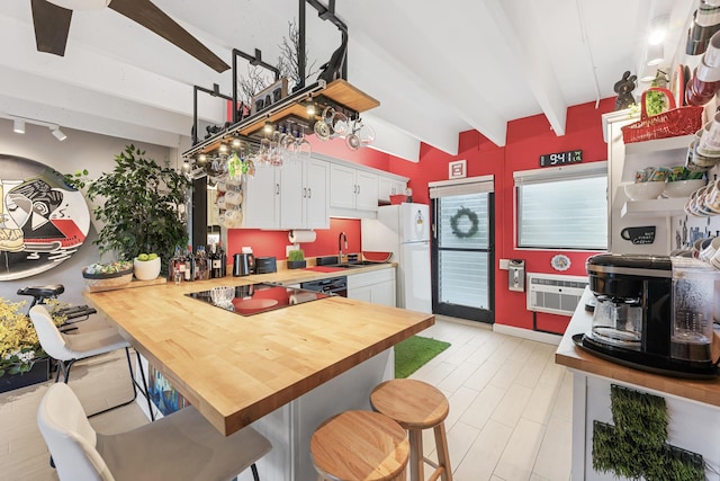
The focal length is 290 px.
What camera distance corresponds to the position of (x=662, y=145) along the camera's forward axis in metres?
1.38

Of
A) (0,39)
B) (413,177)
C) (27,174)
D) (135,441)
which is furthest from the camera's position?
(413,177)

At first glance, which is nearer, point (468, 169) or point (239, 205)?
point (239, 205)

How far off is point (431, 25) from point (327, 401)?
233 centimetres

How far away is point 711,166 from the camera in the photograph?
1198mm

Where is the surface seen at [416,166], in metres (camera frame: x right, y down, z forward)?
(0.93, -1.22, 4.79)

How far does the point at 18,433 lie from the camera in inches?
79.9

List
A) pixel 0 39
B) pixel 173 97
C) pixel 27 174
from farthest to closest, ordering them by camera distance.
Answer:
1. pixel 27 174
2. pixel 173 97
3. pixel 0 39

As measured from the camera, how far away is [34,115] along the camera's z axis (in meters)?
2.85

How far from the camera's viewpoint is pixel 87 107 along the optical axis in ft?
8.93

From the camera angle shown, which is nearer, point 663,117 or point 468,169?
point 663,117

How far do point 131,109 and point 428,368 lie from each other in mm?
3978

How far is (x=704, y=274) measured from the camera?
855 millimetres

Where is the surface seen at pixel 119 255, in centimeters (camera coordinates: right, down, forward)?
(-270, 16, 328)

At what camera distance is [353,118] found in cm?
167

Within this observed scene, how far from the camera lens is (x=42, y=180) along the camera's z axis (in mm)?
3303

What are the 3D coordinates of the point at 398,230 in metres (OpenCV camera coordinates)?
(0.56, -0.15, 4.22)

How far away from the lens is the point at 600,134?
3248 mm

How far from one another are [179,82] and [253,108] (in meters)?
1.40

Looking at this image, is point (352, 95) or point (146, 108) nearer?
point (352, 95)

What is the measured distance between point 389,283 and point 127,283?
9.51 ft

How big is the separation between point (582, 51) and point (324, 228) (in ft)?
9.84

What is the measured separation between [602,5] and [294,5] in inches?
76.1
